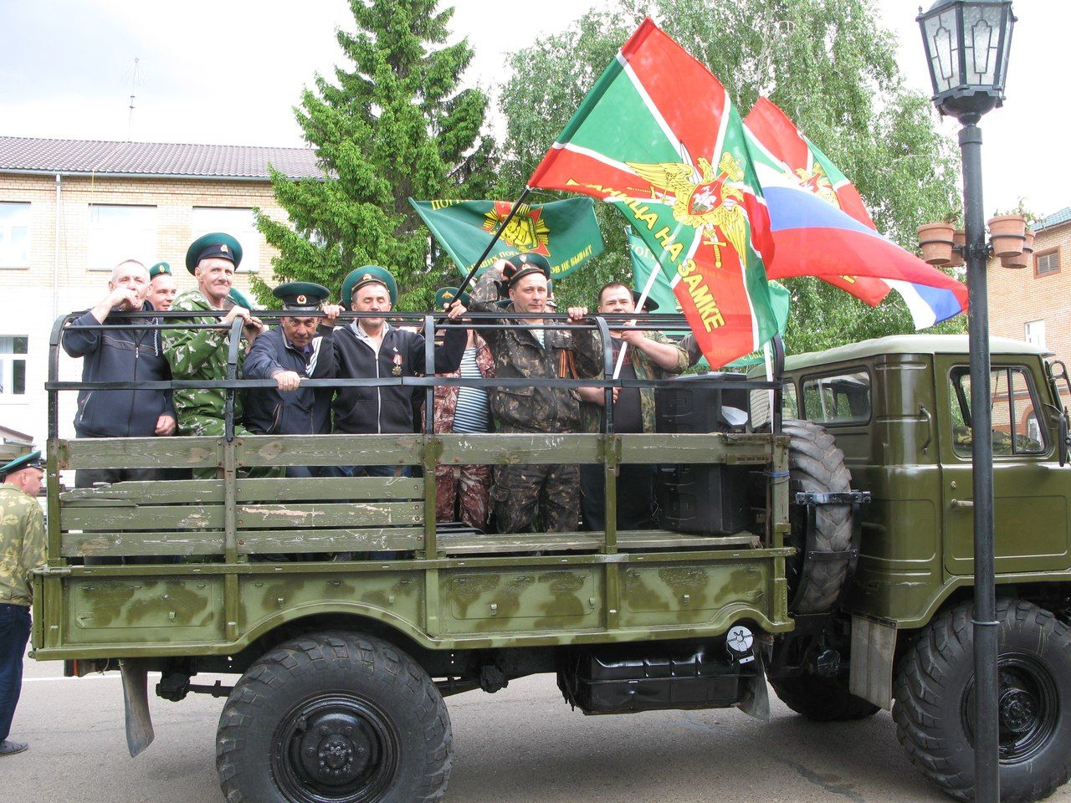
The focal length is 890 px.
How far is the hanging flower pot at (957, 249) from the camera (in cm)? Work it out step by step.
Opposite edges: (964, 230), (955, 267)
Actual span: about 20.3 cm
Span in pixels = sqrt((964 - 955)^2 + (267 - 230)^2) = 38 px
Distance from the camera = focal length * actual span / span in pixels = 890 * 20.3 / 38 = 475.4 cm
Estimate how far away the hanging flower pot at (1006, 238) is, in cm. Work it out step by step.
Opposite edges: (1006, 214), (1006, 256)
Actual span: about 18.8 cm
Span in pixels = 256 - 214 = 42 px
Distance from the camera = focal length * actual span / span in pixels = 890 * 18.8 / 42 = 398.4 cm
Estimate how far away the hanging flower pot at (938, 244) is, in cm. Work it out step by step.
Opposite edges: (937, 222), (937, 265)
Actual span: about 20.7 cm
Span in pixels = 265 - 222 = 43 px
Distance from the camera = focal length * actual span / span in pixels = 890 * 20.7 / 43 = 428.4 cm
